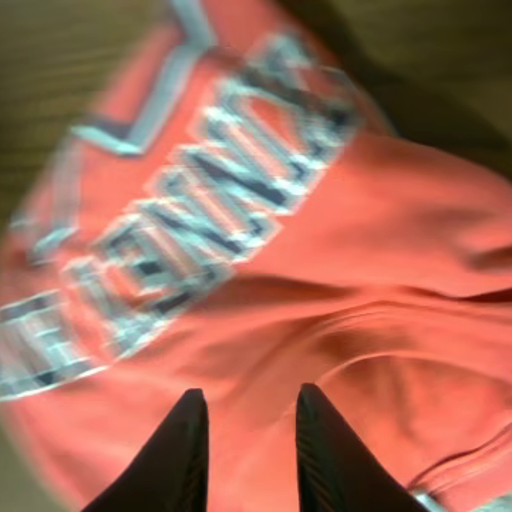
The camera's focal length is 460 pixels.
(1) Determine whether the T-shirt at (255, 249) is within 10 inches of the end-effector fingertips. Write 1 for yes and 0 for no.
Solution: 1
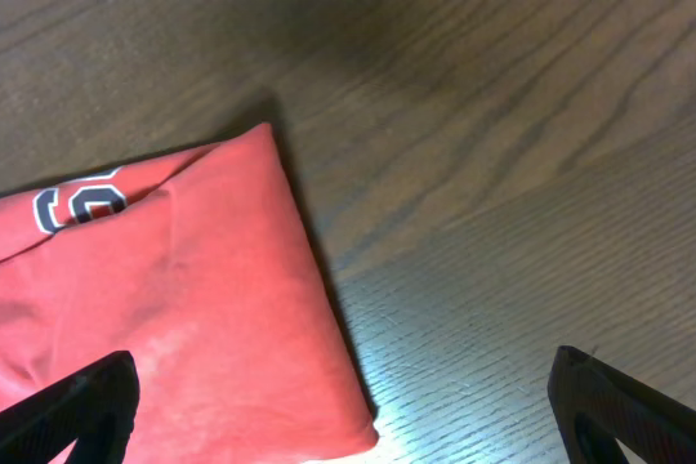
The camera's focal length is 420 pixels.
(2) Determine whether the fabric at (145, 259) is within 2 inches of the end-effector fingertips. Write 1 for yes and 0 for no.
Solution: 0
